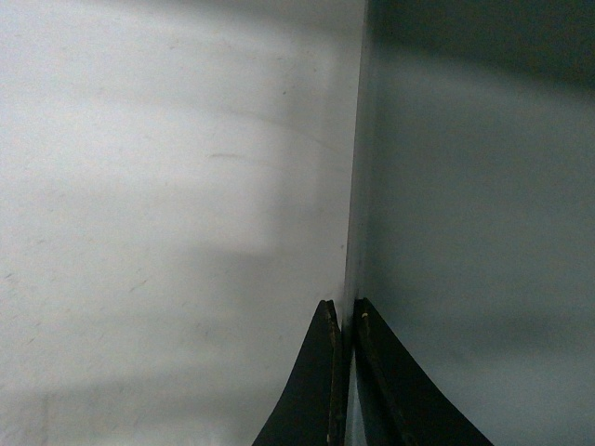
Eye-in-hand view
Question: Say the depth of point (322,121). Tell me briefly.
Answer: About 116 millimetres from the camera.

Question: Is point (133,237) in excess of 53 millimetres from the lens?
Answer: yes

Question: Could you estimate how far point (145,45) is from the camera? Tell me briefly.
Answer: Maybe 113 millimetres.

